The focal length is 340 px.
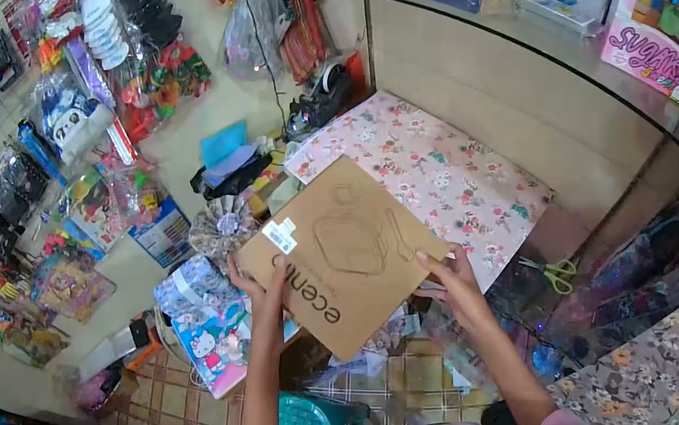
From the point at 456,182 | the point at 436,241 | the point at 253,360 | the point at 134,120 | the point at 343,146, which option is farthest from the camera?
the point at 134,120

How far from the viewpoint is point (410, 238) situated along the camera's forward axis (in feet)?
1.45

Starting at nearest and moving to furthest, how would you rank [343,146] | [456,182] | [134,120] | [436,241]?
[436,241], [456,182], [343,146], [134,120]

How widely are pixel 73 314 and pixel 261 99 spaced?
134.3cm

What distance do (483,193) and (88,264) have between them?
1.49 meters

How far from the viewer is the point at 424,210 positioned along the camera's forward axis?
2.028 feet

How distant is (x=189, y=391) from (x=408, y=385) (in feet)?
3.49

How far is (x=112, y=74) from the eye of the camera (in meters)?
0.80

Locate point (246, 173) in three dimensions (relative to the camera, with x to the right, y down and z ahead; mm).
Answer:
(-381, -163, 1337)

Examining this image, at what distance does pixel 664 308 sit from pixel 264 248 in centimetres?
51.4

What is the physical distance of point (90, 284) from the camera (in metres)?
1.19

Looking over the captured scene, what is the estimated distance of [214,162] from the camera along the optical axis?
4.441 feet

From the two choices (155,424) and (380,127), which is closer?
(380,127)

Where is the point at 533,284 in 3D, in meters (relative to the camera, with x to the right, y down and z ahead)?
(0.452, 0.163, 0.673)

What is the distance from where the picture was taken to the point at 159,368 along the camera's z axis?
1439 mm

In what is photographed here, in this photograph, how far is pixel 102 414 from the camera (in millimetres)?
1194

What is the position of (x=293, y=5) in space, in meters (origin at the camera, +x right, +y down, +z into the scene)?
(-0.135, -0.553, 0.764)

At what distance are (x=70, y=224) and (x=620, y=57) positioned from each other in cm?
156.2

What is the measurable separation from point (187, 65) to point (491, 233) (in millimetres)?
1015

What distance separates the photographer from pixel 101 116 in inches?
31.85

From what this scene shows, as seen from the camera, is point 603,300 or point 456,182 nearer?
point 603,300

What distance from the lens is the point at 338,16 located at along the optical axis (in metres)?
0.77

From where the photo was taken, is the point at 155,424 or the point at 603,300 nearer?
the point at 603,300
